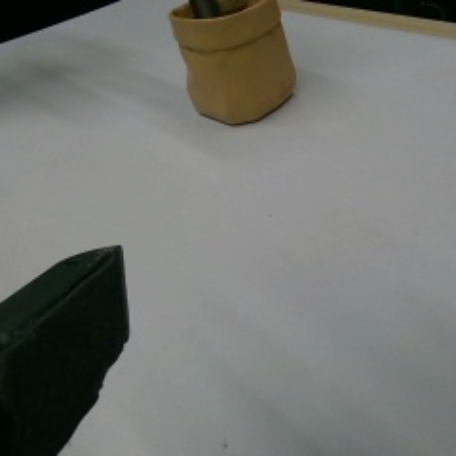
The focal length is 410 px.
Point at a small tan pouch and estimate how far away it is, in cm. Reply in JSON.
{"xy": [236, 57], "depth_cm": 27.9}
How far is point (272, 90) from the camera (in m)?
0.31
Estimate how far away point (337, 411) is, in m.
0.15
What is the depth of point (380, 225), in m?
0.22
